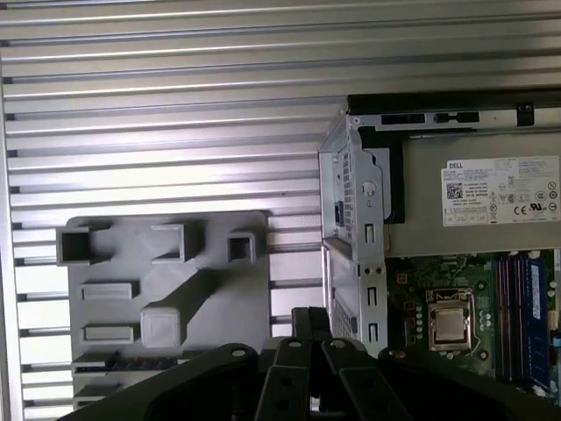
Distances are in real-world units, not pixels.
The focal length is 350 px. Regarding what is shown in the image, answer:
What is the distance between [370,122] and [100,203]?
30.6cm

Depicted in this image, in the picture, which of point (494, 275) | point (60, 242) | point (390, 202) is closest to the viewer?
point (390, 202)

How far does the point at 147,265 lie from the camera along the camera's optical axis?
0.37m

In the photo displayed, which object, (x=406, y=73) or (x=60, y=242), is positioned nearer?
(x=60, y=242)

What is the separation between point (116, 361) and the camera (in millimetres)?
369

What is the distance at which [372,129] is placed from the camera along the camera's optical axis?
0.688 feet

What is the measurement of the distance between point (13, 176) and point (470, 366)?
539 millimetres

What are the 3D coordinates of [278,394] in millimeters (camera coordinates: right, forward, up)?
(-1, 84, -44)

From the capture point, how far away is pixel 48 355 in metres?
0.38

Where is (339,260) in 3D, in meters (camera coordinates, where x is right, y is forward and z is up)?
(0.046, 0.271, -0.036)

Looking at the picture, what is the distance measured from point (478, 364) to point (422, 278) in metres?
0.11

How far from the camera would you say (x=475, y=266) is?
36.6 cm

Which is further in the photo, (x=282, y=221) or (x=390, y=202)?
(x=282, y=221)

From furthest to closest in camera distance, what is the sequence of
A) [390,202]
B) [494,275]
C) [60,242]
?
[494,275] → [60,242] → [390,202]

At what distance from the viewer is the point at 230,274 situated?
373 mm

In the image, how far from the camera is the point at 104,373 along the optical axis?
35.7cm

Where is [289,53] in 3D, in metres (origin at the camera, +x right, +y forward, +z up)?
(0.009, 0.371, 0.173)

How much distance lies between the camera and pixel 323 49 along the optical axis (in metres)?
0.37

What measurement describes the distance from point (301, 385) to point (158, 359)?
0.34m

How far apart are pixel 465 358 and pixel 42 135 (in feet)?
1.71

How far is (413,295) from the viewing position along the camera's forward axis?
0.37 m

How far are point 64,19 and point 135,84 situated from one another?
105 mm

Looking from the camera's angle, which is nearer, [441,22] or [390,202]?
[390,202]
